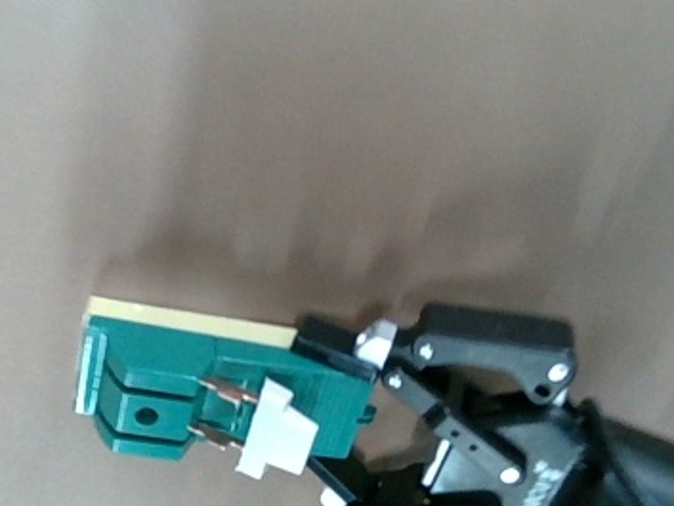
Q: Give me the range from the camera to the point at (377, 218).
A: 0.309 m
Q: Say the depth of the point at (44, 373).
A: 0.307 m
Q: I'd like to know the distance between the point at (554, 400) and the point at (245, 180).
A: 0.146 m
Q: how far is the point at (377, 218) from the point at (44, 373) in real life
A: 0.157 m
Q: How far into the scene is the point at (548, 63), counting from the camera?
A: 0.298 m
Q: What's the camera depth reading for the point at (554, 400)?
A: 0.291 m
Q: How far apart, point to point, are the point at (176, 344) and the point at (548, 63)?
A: 0.181 m
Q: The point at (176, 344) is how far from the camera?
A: 0.286 m
